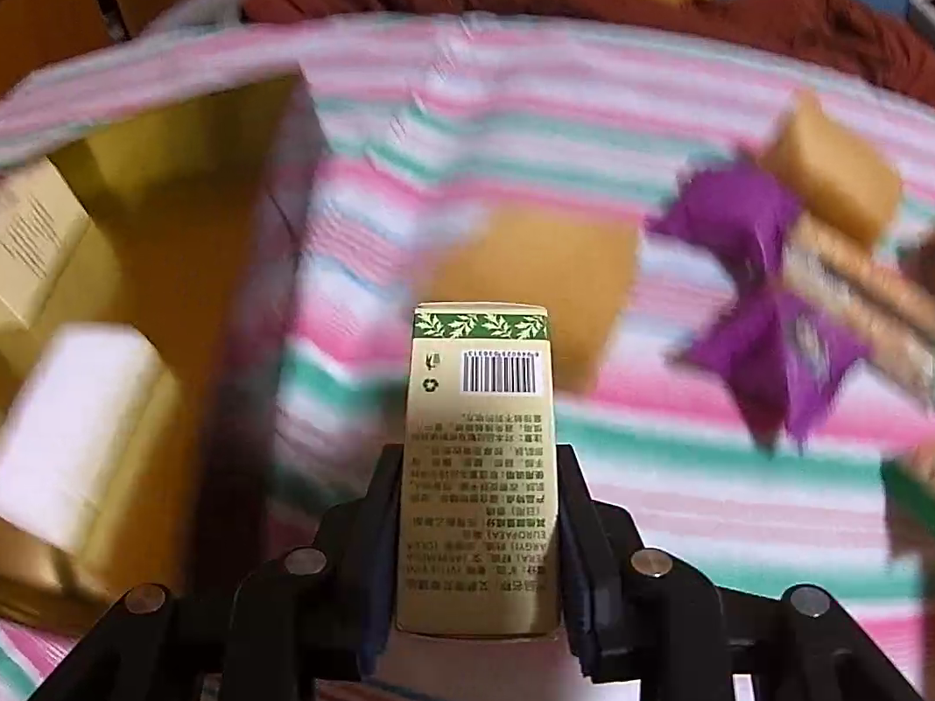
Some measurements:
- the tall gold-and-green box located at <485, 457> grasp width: 31 mm
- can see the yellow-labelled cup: No
